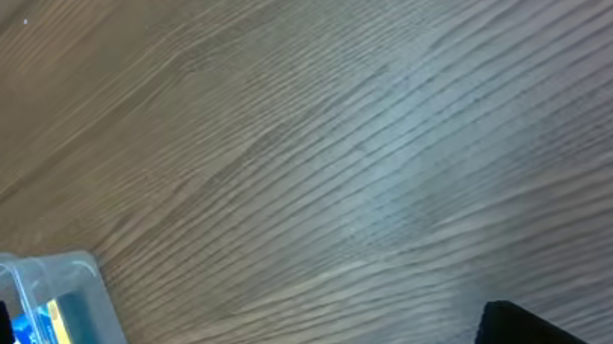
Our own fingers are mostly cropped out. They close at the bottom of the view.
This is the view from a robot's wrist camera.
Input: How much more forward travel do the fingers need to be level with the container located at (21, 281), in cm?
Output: Around 22.8 cm forward.
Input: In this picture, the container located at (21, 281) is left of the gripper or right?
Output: Left, as far as I can tell.
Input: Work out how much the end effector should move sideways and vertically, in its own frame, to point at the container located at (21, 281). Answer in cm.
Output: Shift 16.8 cm left and 17.9 cm down.
